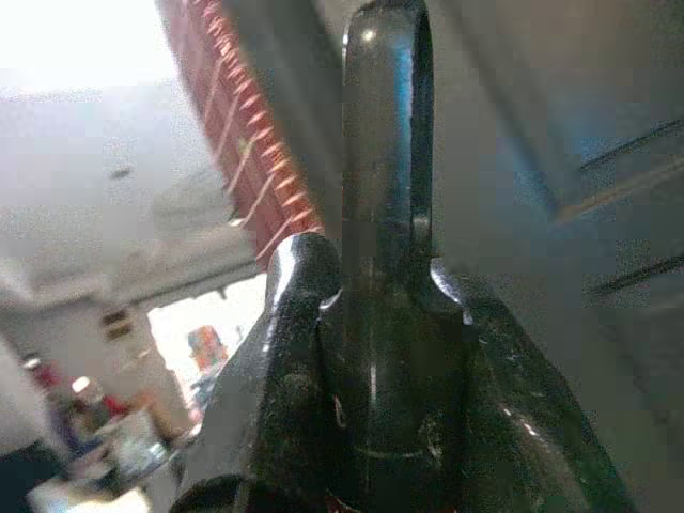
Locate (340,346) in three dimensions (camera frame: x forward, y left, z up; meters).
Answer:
(0.061, 0.001, -0.013)

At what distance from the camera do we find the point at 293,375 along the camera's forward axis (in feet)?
0.19

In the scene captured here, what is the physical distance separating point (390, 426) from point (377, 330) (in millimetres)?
13

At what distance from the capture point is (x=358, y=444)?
61 millimetres

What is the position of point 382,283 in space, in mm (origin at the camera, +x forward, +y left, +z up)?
(58, -5, -4)

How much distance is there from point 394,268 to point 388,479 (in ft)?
0.10

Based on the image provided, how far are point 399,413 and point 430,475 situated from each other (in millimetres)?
10

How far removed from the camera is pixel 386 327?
0.06 meters

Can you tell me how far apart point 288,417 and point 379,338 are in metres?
0.02

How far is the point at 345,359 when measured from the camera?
0.06 meters

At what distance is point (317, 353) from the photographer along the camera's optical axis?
6.3 cm

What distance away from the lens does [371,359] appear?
59 mm

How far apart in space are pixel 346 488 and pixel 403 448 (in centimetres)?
1.1

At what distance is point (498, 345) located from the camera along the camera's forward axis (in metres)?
0.06

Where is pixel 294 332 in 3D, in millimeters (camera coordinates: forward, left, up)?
(64, 7, -11)

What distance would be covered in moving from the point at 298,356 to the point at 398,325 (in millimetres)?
15

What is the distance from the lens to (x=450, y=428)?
6.0cm

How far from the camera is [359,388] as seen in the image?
0.196ft
